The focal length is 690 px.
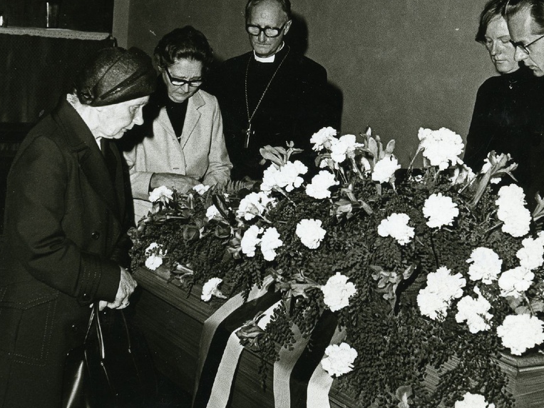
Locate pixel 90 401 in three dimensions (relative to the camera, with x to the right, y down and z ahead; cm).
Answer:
(-56, 62, 216)

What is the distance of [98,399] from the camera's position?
216cm

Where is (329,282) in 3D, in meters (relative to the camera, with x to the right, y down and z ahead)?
(0.15, 0.21, 1.83)

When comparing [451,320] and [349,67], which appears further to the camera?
[349,67]

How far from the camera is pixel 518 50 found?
260 cm

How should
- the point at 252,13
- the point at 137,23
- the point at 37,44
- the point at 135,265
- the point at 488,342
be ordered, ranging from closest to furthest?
the point at 488,342 → the point at 135,265 → the point at 252,13 → the point at 37,44 → the point at 137,23

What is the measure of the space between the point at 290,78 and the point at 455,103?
1013 mm

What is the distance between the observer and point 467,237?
1901 millimetres

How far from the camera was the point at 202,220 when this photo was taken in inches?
95.4

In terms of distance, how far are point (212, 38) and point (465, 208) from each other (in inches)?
198

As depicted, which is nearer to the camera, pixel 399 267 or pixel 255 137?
pixel 399 267

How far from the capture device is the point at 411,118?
14.1ft

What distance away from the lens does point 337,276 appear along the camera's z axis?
1821mm

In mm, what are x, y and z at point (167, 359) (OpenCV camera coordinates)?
(-390, 580, 2580)

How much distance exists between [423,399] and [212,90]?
3114 mm

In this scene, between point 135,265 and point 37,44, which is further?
point 37,44

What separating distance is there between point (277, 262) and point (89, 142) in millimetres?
742

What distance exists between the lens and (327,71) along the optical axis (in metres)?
5.02

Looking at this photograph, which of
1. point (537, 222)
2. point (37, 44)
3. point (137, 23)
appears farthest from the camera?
point (137, 23)

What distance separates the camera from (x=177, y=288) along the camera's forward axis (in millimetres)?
2488

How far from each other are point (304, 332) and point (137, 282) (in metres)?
0.98

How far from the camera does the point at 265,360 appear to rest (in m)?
1.97

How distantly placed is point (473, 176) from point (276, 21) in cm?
215
